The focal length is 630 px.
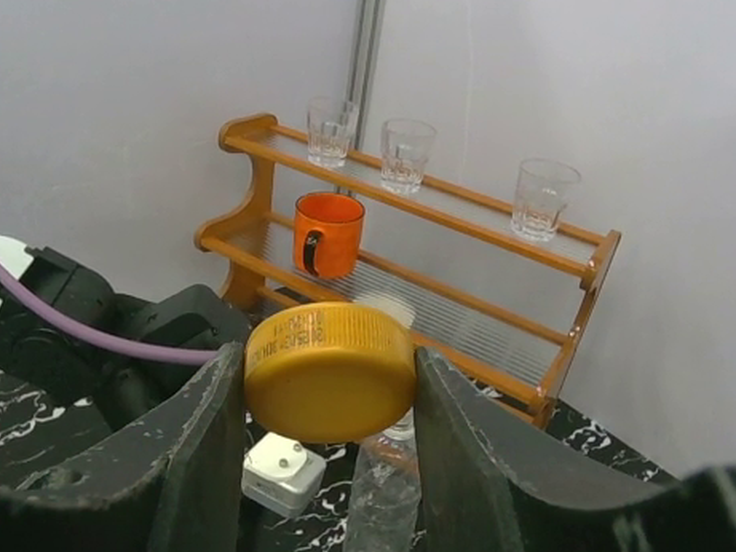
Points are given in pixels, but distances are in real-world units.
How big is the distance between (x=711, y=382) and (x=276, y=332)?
0.76 m

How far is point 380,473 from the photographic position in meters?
0.54

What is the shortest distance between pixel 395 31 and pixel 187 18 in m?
0.32

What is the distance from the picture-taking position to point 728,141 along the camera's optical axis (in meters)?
0.67

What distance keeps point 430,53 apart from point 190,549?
92.0cm

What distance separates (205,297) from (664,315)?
585 mm

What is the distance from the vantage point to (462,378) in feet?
0.39

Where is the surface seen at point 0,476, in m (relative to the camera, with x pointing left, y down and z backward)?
(0.395, 0.215, -0.649)

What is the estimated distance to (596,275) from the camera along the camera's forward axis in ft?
2.00

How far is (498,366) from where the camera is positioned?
704 mm

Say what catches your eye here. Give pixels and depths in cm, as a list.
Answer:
- round orange cap (332, 369): 12.4 cm

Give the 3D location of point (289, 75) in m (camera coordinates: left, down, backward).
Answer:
(0.119, -0.305, -0.946)

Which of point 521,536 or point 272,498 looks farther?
point 272,498

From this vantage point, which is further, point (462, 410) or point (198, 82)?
point (198, 82)

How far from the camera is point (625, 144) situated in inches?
29.49

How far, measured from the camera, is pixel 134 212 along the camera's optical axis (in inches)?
34.54

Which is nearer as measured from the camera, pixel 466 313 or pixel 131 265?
pixel 466 313

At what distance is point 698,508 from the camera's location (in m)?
0.04
